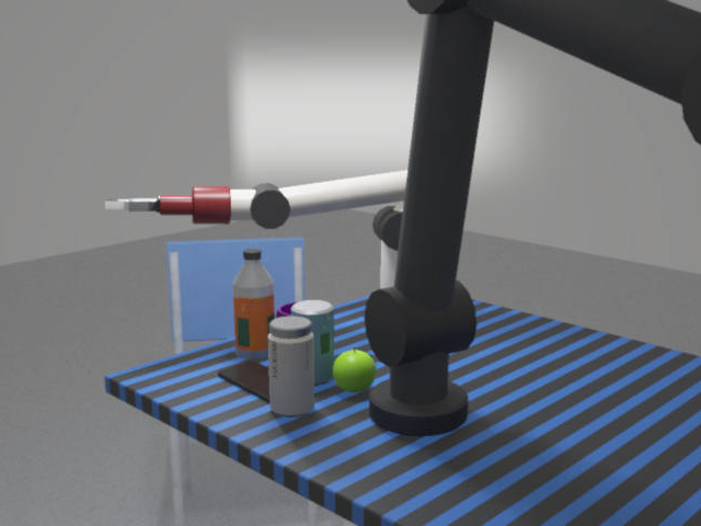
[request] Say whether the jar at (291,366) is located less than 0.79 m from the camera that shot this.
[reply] no
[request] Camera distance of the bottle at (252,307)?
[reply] 1.43 m
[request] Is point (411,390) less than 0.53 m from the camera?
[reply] no
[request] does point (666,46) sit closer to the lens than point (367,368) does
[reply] yes
